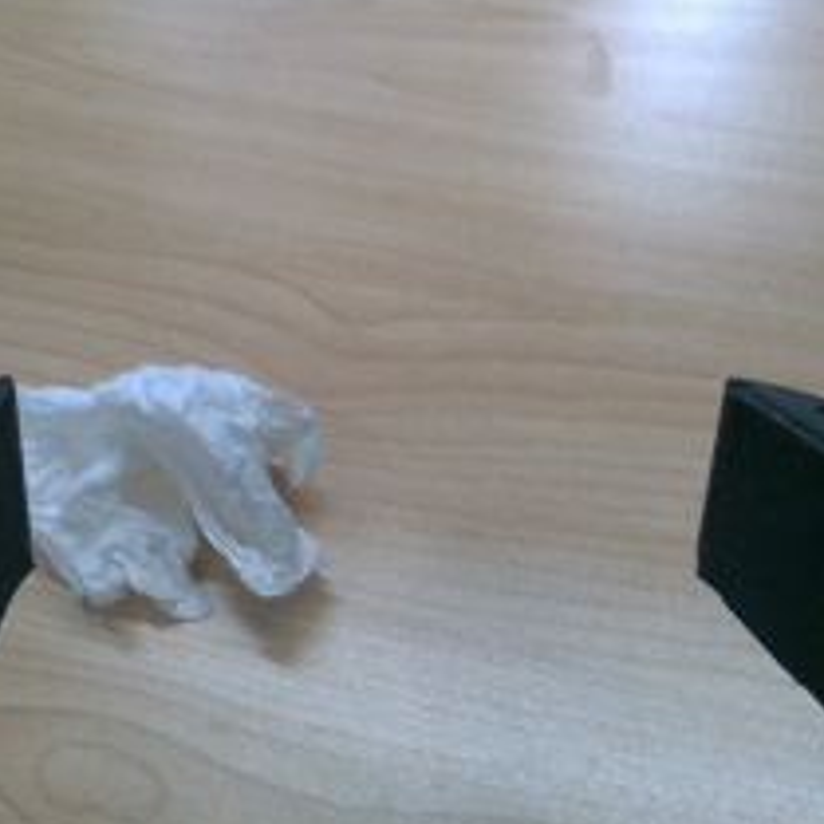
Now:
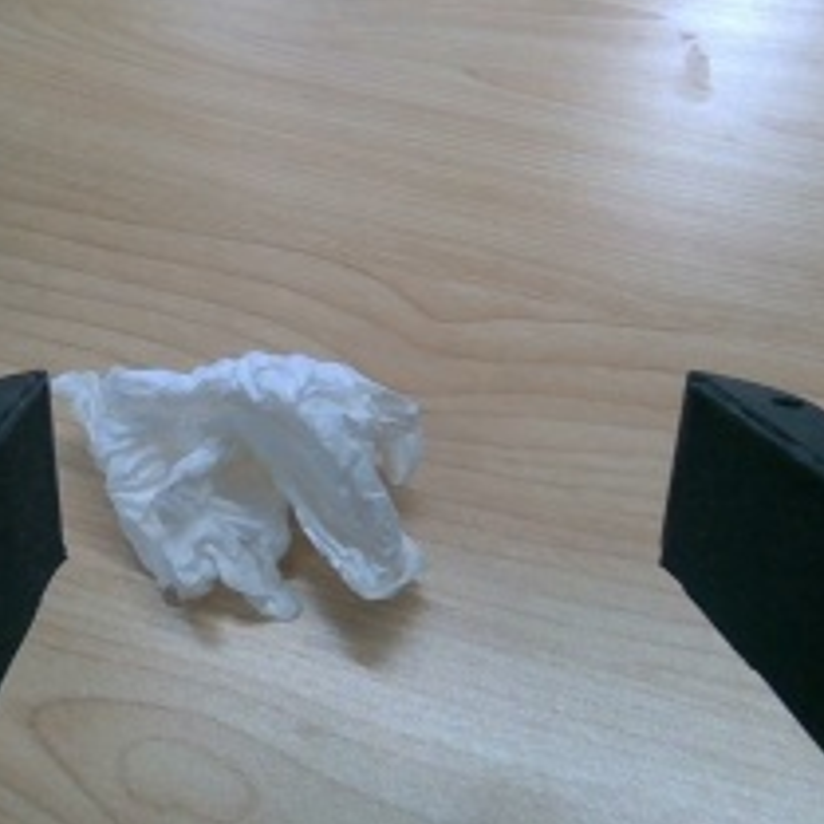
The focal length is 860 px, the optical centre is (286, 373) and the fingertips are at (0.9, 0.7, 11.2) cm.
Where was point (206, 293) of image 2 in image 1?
[124, 308]
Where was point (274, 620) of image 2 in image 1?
[185, 622]
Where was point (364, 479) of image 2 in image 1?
[252, 482]
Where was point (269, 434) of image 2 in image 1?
[166, 443]
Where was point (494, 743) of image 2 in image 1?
[396, 728]
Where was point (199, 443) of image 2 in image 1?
[101, 455]
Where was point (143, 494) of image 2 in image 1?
[52, 507]
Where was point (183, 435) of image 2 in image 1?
[87, 448]
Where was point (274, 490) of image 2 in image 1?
[179, 497]
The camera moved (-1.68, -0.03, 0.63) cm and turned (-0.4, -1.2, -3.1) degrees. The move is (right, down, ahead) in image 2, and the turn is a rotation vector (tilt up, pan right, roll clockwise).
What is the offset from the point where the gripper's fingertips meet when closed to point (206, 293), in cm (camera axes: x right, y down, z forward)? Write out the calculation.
In image 1: (124, 308)
Lens distortion: small
With the camera's turn undone = (124, 308) rotated by (0.4, 1.2, 3.1) degrees = (146, 294)
Parallax in x = 146 − 206 = -60 px
Pixels from centre = 146 − 286 = -140 px
Depth = (focal length × move right − pixels from centre × move ahead) ÷ parallax = (860 × (-1.68) − (-140) × 0.63) ÷ (-60) = (-1444.8 − (-88.2)) ÷ (-60) = -1356.6 ÷ (-60) = 22.6 cm
Right of the camera = (x − centre x) × depth ÷ focal length = (206 − 286) × 22.6 ÷ 860 = -2.1 cm
Down from the camera = (y − centre y) × depth ÷ focal length = (293 − 373) × 22.6 ÷ 860 = -2.1 cm
Offset = (right, down, depth) − fingertips = (-2.1, -2.1, 22.6) − (0.9, 0.7, 11.2) = (-3.0, -2.8, 11.4) cm
Would the fingertips close on that exact spot? no
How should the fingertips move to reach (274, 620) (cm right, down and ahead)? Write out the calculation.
In image 1: (185, 622)
Lens distortion: small
With the camera's turn undone = (185, 622) rotated by (0.4, 1.2, 3.1) degrees = (190, 610)
Parallax in x = 190 − 274 = -84 px
Pixels from centre = 190 − 286 = -96 px
Depth = (focal length × move right − pixels from centre × move ahead) ÷ parallax = (860 × (-1.68) − (-96) × 0.63) ÷ (-84) = (-1444.8 − (-60.48)) ÷ (-84) = -1384.32 ÷ (-84) = 16.5 cm
Right of the camera = (x − centre x) × depth ÷ focal length = (274 − 286) × 16.5 ÷ 860 = -0.2 cm
Down from the camera = (y − centre y) × depth ÷ focal length = (620 − 373) × 16.5 ÷ 860 = 4.7 cm
Offset = (right, down, depth) − fingertips = (-0.2, 4.7, 16.5) − (0.9, 0.7, 11.2) = (-1.1, 4.0, 5.3) cm
Would the fingertips close on that exact spot? no
